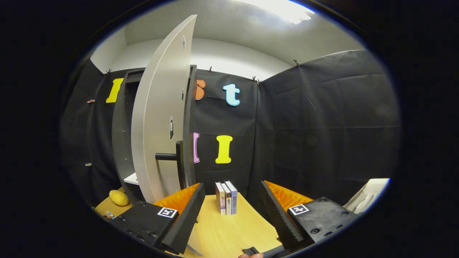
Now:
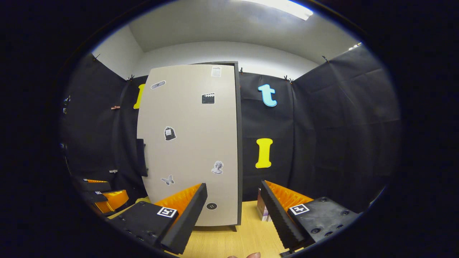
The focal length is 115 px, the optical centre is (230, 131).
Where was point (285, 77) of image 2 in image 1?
[253, 78]
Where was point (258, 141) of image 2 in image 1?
[218, 138]
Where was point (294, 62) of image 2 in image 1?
[268, 63]
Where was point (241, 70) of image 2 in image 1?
[210, 69]
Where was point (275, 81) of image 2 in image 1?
[242, 81]
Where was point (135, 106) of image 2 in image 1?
[107, 100]
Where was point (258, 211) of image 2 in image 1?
[217, 204]
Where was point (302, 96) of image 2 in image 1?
[266, 97]
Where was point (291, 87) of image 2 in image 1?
[257, 88]
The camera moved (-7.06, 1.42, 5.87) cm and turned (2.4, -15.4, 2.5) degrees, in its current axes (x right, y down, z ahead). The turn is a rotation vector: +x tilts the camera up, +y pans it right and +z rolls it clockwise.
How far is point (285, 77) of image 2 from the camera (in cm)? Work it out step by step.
Match in image 1: (253, 78)
Lens distortion: too large to triangulate
Estimated depth ≈ 114.1 cm
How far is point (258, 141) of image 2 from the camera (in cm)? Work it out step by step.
Match in image 1: (218, 138)
Lens distortion: small
Without the rotation = (218, 138) rotated by (-2.4, 15.4, -2.5) degrees = (250, 143)
Shift in x = 250 − 258 = -8 px, too small to triangulate
Estimated depth ≈ 100.7 cm
